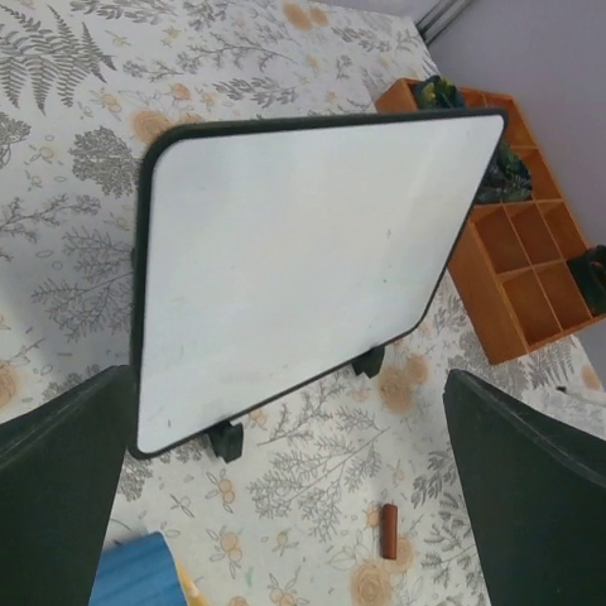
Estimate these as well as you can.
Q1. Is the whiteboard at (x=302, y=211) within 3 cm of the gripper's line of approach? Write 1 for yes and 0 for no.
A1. 0

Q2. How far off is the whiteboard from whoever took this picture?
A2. 29.2 cm.

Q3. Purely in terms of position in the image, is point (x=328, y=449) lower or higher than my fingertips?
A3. Lower.

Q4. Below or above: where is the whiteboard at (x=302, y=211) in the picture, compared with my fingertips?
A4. Above.

